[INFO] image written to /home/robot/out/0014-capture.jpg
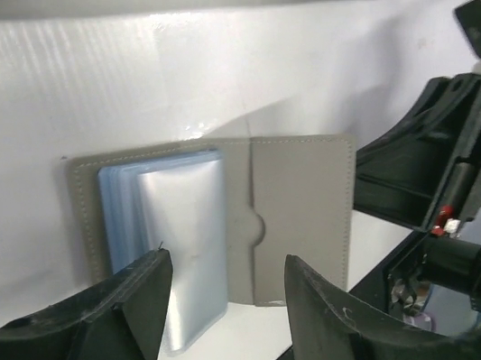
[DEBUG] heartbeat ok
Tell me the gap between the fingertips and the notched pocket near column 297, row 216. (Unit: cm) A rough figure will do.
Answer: 7
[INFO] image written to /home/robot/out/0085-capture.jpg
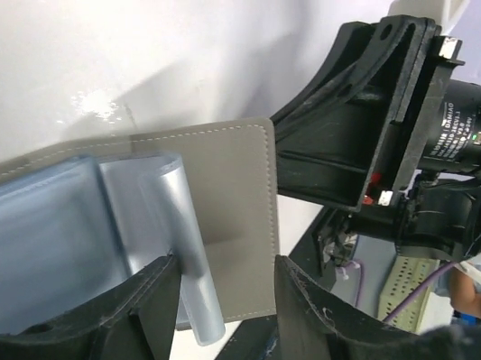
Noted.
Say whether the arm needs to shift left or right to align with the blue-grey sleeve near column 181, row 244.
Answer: left
